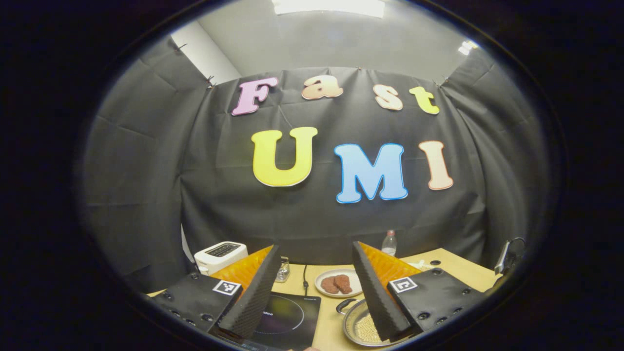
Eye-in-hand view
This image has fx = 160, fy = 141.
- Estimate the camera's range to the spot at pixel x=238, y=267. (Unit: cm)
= 9.3
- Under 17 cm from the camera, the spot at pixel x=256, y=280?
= Yep
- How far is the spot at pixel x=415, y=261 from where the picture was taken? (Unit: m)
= 0.518
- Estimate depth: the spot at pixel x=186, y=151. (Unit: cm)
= 75.2
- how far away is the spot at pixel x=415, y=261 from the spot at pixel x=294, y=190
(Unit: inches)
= 28.4
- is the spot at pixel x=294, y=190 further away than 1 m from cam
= Nope
